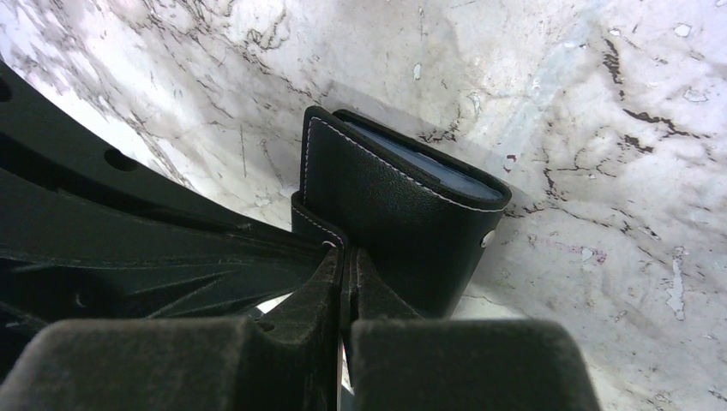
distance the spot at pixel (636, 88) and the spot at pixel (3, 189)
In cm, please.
Around 15.1 cm.

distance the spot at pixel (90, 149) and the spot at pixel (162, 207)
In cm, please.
Around 2.5 cm.

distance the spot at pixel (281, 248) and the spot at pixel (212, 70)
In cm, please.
Around 10.6 cm.

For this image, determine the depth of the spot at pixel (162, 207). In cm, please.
Around 11.6 cm.

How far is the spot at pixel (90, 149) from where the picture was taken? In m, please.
Around 0.108 m.

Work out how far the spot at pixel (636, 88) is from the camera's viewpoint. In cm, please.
Around 8.6 cm.

